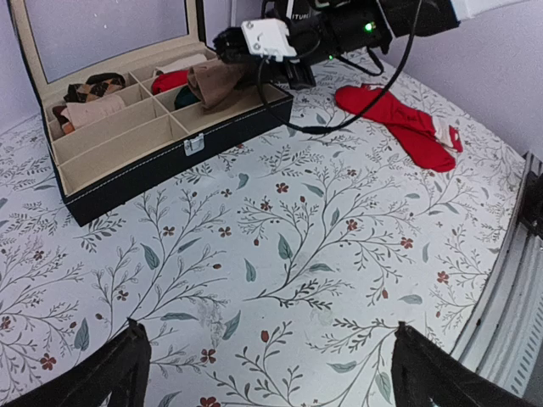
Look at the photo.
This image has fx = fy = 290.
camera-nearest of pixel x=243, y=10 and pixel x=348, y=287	Pixel x=348, y=287.
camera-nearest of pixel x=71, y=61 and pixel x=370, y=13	Pixel x=370, y=13.
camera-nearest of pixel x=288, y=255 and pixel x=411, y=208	Pixel x=288, y=255.
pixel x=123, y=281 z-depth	10.2 in.
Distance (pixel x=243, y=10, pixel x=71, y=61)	16.8 in.
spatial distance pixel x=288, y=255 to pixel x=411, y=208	7.4 in.
